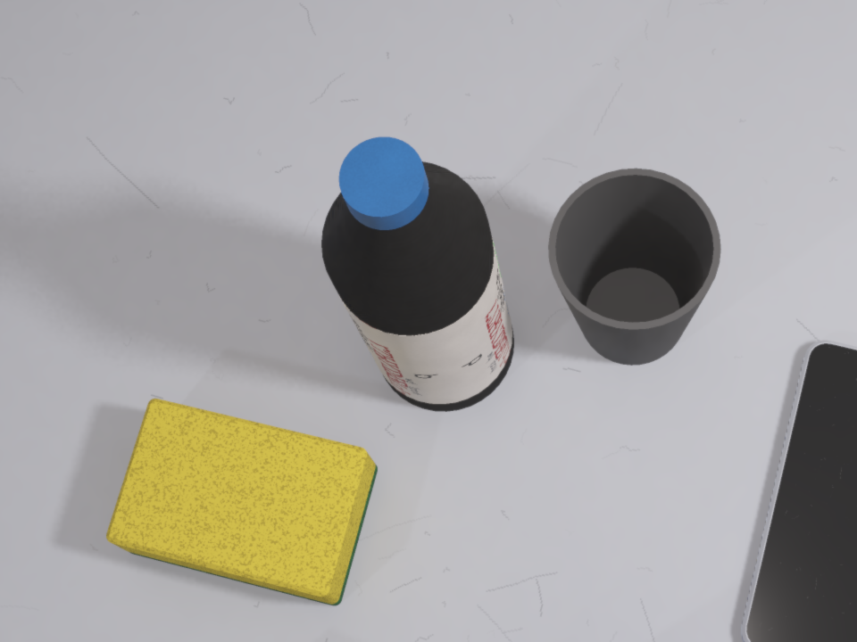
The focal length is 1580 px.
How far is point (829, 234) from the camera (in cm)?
73.7
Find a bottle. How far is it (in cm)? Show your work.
Pixel: (419, 275)
Edge pixels: (346, 309), (491, 237)
Size in the image = √((491 - 346)² + (309 - 237)²) = 162 px
Actual size ≈ 6.3 cm
Distance from the camera = focal length · actual size / size in the image = 1580 · 6.3 / 162 = 61.4 cm
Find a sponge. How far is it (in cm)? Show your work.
Pixel: (244, 501)
Edge pixels: (126, 469), (361, 530)
Size in the image = √((361 - 126)² + (530 - 469)²) = 243 px
Actual size ≈ 10.8 cm
Distance from the camera = focal length · actual size / size in the image = 1580 · 10.8 / 243 = 70.2 cm
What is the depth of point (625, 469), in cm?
71.6
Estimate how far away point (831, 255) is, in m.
0.734
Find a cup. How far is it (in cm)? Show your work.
Pixel: (634, 261)
Edge pixels: (584, 333), (676, 178)
Size in the image = √((676 - 584)² + (333 - 178)²) = 180 px
Actual size ≈ 7.9 cm
Distance from the camera = focal length · actual size / size in the image = 1580 · 7.9 / 180 = 69.3 cm
